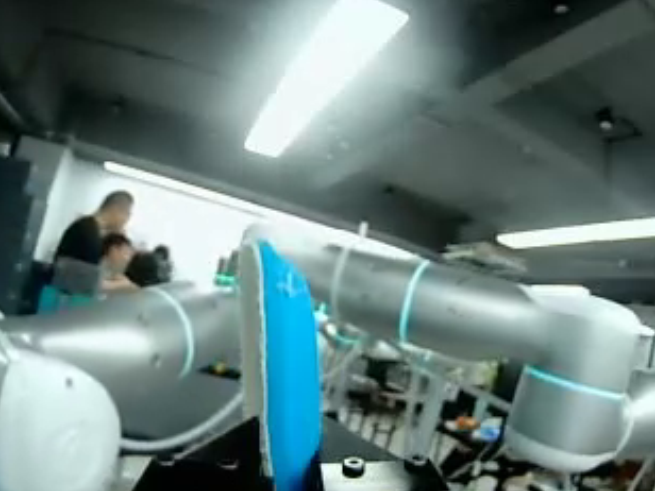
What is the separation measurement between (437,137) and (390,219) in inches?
72.81

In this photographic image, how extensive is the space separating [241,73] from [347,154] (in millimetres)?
1180

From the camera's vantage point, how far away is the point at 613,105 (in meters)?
2.59

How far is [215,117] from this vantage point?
432.3 cm

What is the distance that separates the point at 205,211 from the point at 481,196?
307.2cm

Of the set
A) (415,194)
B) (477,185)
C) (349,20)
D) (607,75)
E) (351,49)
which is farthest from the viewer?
(415,194)

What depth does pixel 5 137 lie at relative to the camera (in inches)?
165.73

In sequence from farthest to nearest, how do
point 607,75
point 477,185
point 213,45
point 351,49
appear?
point 477,185 → point 213,45 → point 607,75 → point 351,49

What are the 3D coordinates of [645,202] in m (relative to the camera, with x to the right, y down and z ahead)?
(2.915, -0.406, 3.348)

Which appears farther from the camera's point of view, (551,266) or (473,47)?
(551,266)

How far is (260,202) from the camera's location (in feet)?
16.91

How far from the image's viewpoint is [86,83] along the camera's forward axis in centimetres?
409.4

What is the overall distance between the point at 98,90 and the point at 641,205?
5529mm

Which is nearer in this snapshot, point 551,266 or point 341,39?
point 341,39

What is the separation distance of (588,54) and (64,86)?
498.2 cm

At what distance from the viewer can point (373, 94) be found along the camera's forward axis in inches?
127.03

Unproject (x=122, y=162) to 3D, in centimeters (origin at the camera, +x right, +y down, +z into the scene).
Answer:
(-232.9, -96.9, 471.1)

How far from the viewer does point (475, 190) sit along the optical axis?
170.73 inches

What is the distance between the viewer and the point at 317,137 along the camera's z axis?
411.4 cm

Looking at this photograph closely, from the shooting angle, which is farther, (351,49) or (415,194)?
(415,194)

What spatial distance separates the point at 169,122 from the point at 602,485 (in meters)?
6.07

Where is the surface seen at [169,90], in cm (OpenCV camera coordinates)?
(-150.8, -151.9, 398.5)

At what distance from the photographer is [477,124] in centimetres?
317.2
